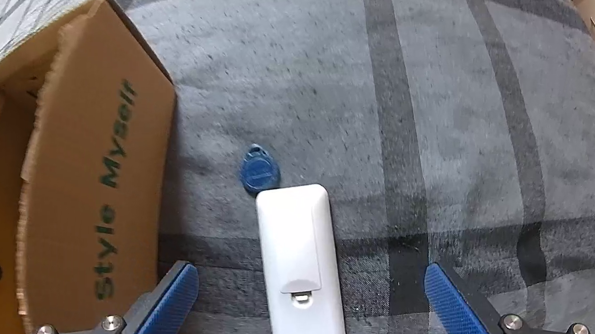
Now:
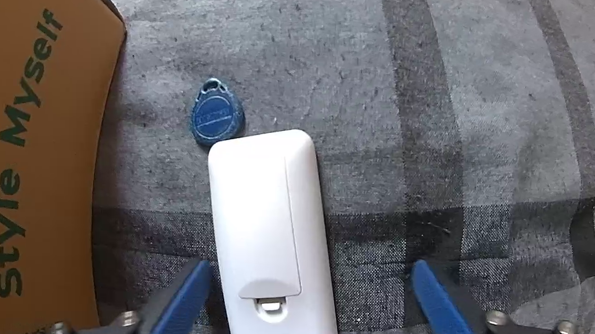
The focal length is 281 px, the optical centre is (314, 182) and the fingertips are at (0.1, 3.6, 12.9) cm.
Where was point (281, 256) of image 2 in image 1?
[307, 266]
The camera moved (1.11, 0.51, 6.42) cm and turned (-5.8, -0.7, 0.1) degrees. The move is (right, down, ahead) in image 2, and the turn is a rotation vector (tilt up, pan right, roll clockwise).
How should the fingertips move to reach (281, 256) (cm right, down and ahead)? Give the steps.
In image 1: (307, 266)
Lens distortion: small
With the camera's turn undone = (307, 266) rotated by (5.8, 0.7, -0.1) degrees = (311, 236)
Shift in x = 311 - 281 = 30 px
Pixels from centre = 311 - 314 = -3 px
Depth = (focal length · move right - pixels from centre · move ahead) / shift = (281 · 1.11 - (-3) · 6.42) / 30 = (311.91 - (-19.26)) / 30 = 331.17 / 30 = 11.0 cm
Right of the camera = (x - centre x) · depth / focal length = (281 - 314) · 11.0 / 281 = -1.3 cm
Down from the camera = (y - centre y) · depth / focal length = (256 - 182) · 11.0 / 281 = 2.9 cm
From the fingertips = (right, down, depth) - fingertips = (-1.3, 2.9, 11.0) - (0.1, 3.6, 12.9) = (-1.4, -0.7, -1.9) cm
Is that point where the fingertips would close? maybe
